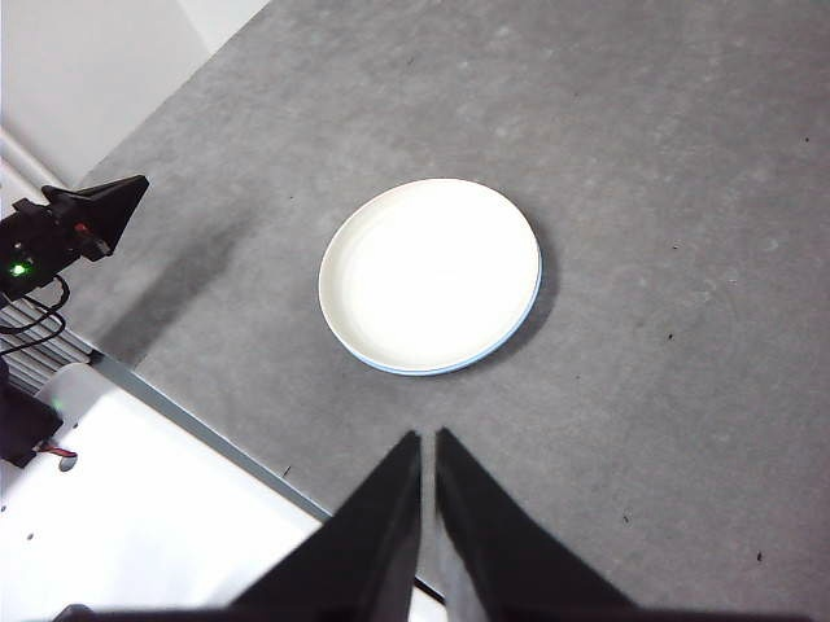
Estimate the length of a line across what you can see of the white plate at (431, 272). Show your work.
Physical size ~ 20.0 cm
Edges: (330, 327), (529, 227)
Apparent size = sqrt((529 - 330)**2 + (327 - 227)**2) = 223 px
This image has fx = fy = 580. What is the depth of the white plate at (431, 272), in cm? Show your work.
Distance = focal length * physical size / apparent size = 580 * 20.0 / 223 = 52.0 cm
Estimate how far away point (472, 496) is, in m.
0.09
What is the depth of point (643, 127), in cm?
58.1
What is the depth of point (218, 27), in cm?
143.5
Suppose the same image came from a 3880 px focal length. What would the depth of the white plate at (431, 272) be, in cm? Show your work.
Distance = focal length * physical size / apparent size = 3880 * 20.0 / 223 = 348.0 cm
